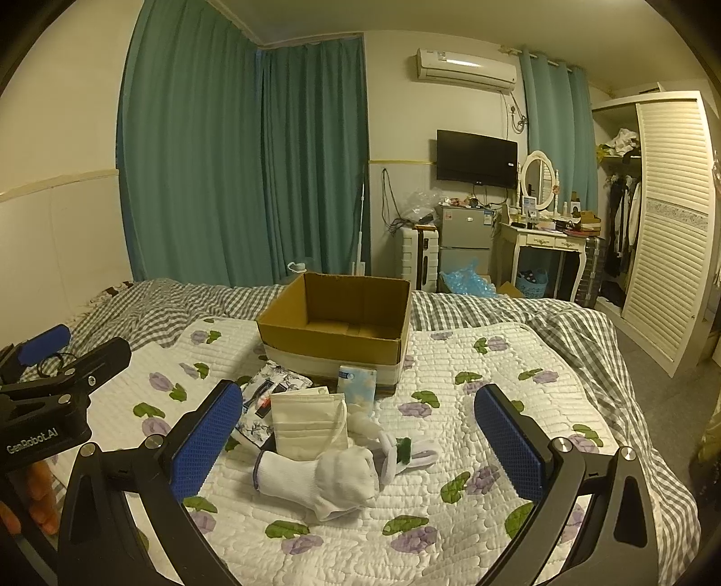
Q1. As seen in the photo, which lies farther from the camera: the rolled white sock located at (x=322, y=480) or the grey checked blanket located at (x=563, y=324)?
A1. the grey checked blanket

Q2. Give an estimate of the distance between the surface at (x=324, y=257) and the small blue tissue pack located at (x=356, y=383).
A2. about 220 cm

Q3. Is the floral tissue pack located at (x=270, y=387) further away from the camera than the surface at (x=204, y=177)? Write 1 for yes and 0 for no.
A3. 0

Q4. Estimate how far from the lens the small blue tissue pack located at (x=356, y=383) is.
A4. about 38 cm

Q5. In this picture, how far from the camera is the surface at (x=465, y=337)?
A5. about 54 cm

